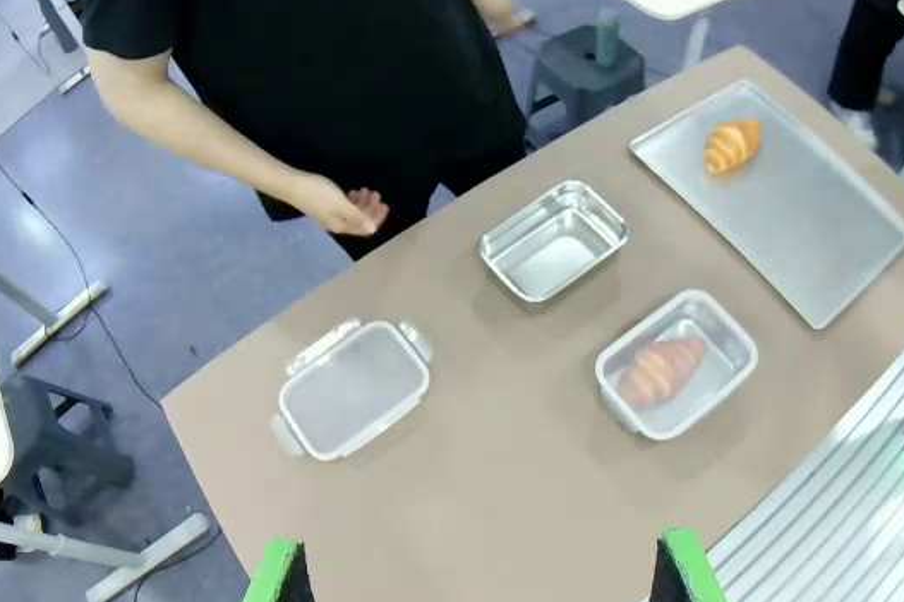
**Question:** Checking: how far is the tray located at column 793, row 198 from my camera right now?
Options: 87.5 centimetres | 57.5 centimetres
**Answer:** 87.5 centimetres

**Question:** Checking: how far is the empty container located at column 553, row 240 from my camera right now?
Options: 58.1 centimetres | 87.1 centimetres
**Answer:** 87.1 centimetres

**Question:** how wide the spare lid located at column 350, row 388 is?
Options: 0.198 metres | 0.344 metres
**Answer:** 0.198 metres

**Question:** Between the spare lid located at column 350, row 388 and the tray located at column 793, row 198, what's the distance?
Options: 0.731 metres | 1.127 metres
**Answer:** 0.731 metres

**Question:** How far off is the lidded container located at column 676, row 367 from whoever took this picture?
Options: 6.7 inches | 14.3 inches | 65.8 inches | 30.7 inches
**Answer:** 30.7 inches

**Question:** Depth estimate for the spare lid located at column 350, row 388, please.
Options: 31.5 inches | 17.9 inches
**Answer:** 31.5 inches

